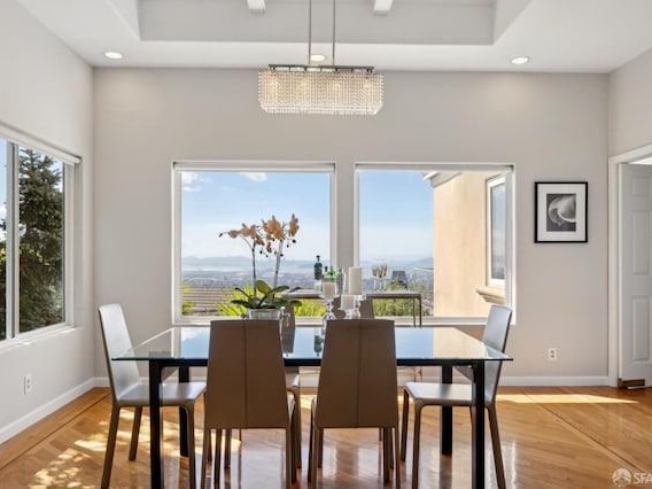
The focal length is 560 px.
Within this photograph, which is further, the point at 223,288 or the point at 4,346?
the point at 223,288

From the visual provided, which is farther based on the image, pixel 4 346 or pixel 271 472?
pixel 4 346

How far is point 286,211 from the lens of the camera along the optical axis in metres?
5.15

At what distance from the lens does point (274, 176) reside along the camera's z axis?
202 inches

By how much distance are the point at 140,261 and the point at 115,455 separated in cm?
207

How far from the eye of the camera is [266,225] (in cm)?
294

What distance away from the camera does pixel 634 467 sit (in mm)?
3098

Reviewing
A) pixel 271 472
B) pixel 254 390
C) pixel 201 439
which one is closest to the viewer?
pixel 254 390

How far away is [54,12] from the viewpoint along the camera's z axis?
12.5ft

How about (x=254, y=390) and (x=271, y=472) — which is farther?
(x=271, y=472)

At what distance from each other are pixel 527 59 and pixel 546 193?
1189mm

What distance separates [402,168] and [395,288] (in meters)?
1.10

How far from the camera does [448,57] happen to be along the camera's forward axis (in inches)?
184

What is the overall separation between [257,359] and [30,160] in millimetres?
2603

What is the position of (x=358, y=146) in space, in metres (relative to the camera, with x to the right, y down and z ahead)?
(0.29, -0.88, 5.03)

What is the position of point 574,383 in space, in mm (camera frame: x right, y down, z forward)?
(2238, 1257, 5061)

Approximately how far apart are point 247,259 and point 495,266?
231 cm

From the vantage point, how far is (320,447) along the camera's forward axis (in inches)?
119

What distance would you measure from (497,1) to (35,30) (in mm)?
3376

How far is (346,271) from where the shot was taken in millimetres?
5056

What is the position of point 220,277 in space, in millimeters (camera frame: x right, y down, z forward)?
(-970, 302, 5166)

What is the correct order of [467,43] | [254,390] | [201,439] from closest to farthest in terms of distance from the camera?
[254,390] → [201,439] → [467,43]

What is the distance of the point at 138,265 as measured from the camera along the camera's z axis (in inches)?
195
